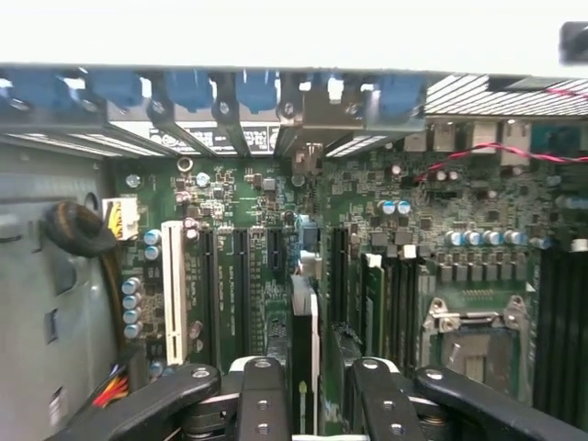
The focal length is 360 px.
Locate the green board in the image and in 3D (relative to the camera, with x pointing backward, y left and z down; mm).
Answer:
(367, 238), at (-234, -48, 9)

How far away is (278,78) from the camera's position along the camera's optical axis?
0.361 ft

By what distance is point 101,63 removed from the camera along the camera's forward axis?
0.074 meters

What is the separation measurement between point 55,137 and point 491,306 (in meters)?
0.264

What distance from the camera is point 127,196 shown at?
0.722 feet

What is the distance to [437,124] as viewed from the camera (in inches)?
8.37

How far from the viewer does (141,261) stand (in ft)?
0.734

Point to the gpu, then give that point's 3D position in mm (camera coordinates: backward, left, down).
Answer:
(305, 354), at (-160, -5, 57)

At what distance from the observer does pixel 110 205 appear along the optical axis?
0.647 ft

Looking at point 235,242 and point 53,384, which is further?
point 235,242

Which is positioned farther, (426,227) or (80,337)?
(426,227)

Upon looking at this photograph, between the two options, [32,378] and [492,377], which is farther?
[492,377]

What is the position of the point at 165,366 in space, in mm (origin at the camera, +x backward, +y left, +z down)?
(-227, 80, 89)

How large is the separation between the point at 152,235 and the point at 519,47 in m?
0.198

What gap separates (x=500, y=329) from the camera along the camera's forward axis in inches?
9.63

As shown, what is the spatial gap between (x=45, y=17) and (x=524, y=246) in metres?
0.274

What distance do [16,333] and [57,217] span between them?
0.050m

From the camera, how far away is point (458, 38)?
77 mm

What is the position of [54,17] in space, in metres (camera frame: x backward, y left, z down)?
(-0.071, 0.047, -0.041)
